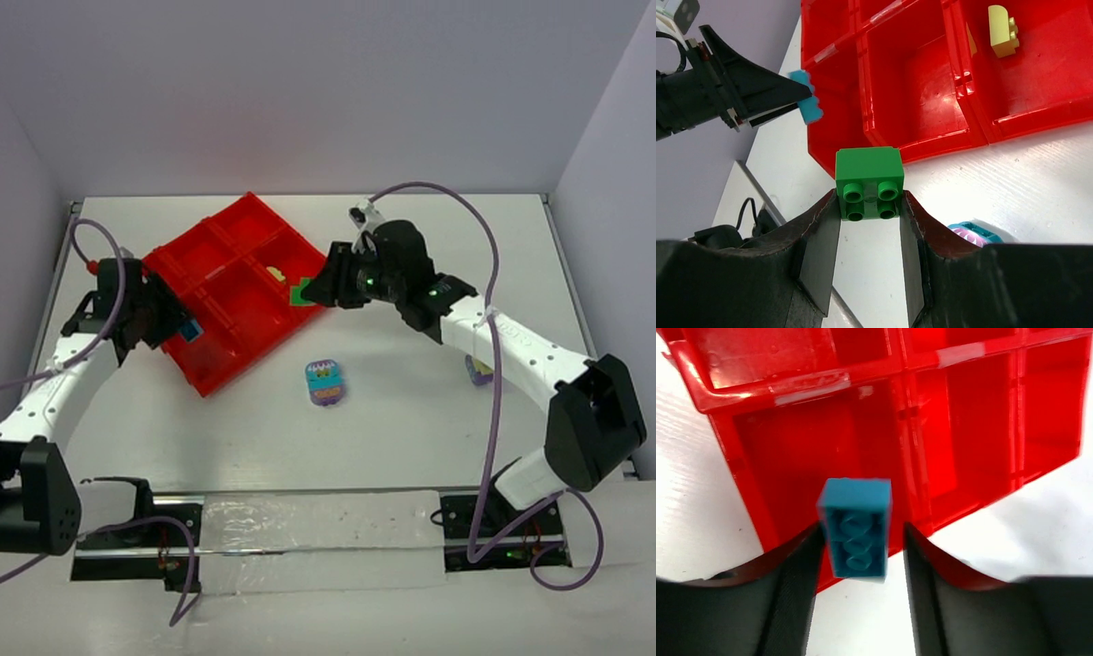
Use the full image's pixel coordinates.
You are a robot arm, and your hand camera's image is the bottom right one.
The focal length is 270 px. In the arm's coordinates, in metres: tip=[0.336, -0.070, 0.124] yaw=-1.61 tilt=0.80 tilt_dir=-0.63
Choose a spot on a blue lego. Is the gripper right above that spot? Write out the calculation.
Blue lego: pixel (856, 528)
Spot straight below the gripper: (862, 525)
Gap right in the picture: about -0.008 m
Gap up in the picture: about 0.003 m
Picture right, in the arm's axes = (cos(yaw), sin(yaw)) = (cos(-1.61), sin(-1.61)) = (-0.039, -0.999)
Picture up, in the arm's axes = (-sin(yaw), cos(yaw)) = (0.999, -0.039)
Move = gap right * picture right + gap up * picture up = -0.008 * (-0.039, -0.999) + 0.003 * (0.999, -0.039) = (0.003, 0.008) m
Target = tip + move = (0.336, -0.070) + (0.003, 0.008) = (0.339, -0.062) m
Distance to move = sqrt(0.003^2 + 0.008^2) = 0.009 m
Lined up (within 0.02 m)? 0.009 < 0.02, so yes
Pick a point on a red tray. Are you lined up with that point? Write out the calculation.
Red tray: pixel (792, 444)
Spot straight below the gripper: (862, 525)
Gap right in the picture: about -0.011 m
Gap up in the picture: about 0.039 m
Picture right, in the arm's axes = (cos(yaw), sin(yaw)) = (cos(-1.61), sin(-1.61)) = (-0.039, -0.999)
Picture up, in the arm's axes = (-sin(yaw), cos(yaw)) = (0.999, -0.039)
Move = gap right * picture right + gap up * picture up = -0.011 * (-0.039, -0.999) + 0.039 * (0.999, -0.039) = (0.039, 0.009) m
Target = tip + move = (0.336, -0.070) + (0.039, 0.009) = (0.375, -0.061) m
Distance to move = sqrt(0.039^2 + 0.009^2) = 0.040 m
Lined up (within 0.02 m)? 0.040 >= 0.02, so no
